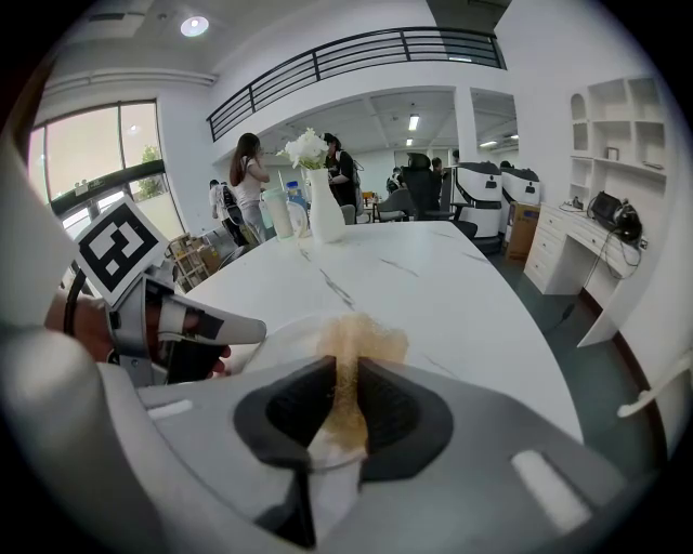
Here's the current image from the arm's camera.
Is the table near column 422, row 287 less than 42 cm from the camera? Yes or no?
yes
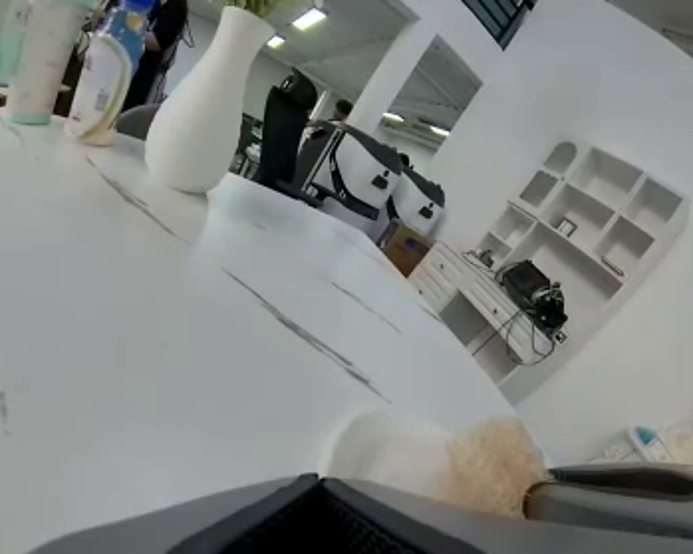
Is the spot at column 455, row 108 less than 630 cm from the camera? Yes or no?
yes
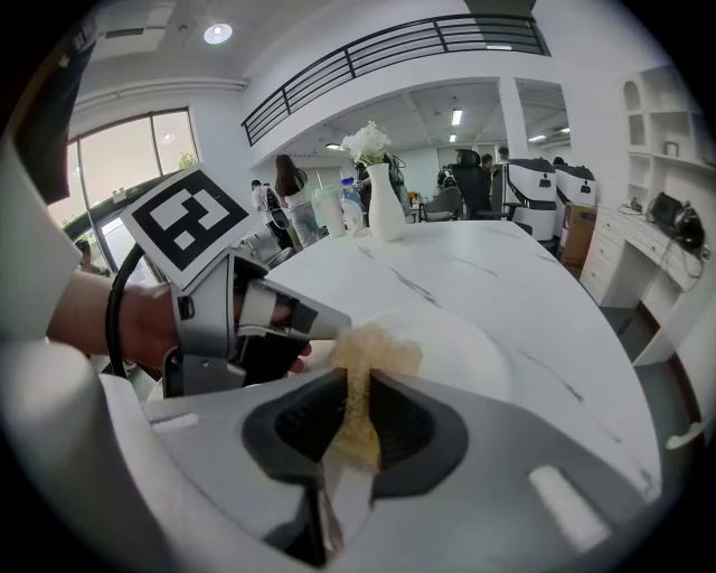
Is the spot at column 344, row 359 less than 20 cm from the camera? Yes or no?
yes
